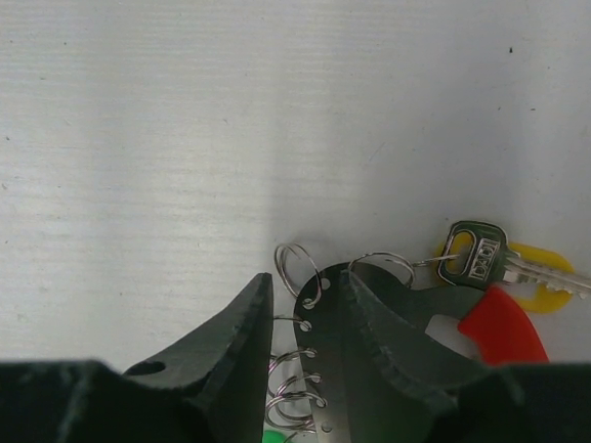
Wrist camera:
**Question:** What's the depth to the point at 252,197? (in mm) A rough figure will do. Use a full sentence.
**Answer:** The camera sees the point at 252,197 at a depth of 165 mm.

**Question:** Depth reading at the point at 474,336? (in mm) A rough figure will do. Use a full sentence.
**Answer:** The point at 474,336 sits 152 mm from the camera.

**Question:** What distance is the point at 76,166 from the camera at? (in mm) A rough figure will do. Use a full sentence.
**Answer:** From where the picture was taken, the point at 76,166 is about 176 mm away.

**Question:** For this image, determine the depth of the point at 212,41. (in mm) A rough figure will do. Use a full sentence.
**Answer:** The point at 212,41 appears at a camera distance of 161 mm.

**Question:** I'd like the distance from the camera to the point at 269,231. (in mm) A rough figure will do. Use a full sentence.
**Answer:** In camera coordinates, the point at 269,231 has a depth of 166 mm.

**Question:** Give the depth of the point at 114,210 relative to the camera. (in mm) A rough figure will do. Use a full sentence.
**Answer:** In camera coordinates, the point at 114,210 has a depth of 175 mm.

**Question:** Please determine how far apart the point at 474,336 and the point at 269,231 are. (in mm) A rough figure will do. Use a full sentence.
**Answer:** The 3D distance between the point at 474,336 and the point at 269,231 comes to 82 mm.

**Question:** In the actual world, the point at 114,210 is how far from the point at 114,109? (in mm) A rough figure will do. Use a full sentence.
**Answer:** The actual distance between the point at 114,210 and the point at 114,109 is close to 38 mm.

